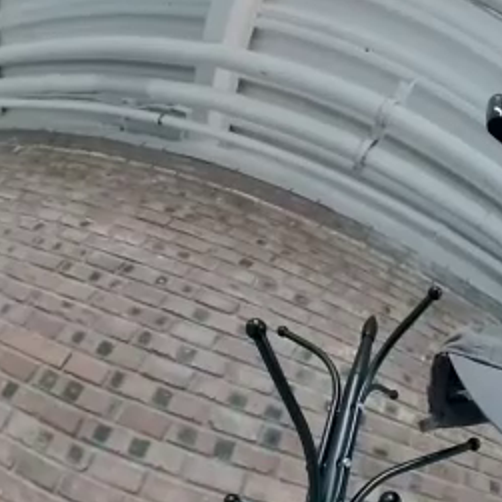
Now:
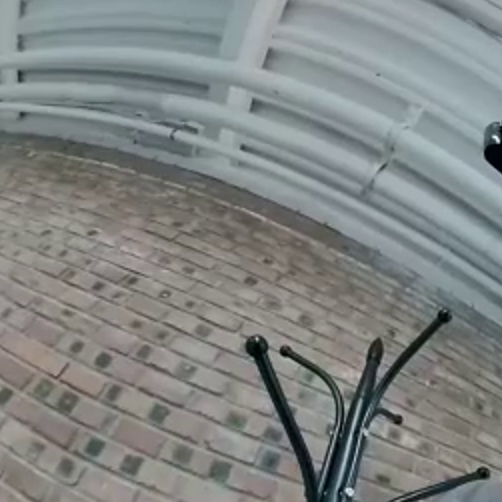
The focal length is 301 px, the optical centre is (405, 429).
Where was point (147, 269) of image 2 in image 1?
[141, 256]
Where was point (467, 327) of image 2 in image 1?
[462, 301]
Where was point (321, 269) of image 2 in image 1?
[314, 247]
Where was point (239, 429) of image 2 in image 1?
[240, 408]
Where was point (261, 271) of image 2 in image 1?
[255, 252]
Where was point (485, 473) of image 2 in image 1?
[476, 443]
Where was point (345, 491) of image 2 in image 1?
[343, 461]
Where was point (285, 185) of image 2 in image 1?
[275, 164]
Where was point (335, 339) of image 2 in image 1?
[330, 317]
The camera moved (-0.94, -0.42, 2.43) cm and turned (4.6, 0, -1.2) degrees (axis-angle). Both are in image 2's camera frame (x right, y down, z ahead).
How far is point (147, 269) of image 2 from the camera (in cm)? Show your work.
In image 1: (141, 256)
Lens distortion: too large to triangulate
Depth by eye ≈ 61.4 cm
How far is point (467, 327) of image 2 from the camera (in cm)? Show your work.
In image 1: (462, 301)
Lens distortion: too large to triangulate
Depth by eye ≈ 122.2 cm
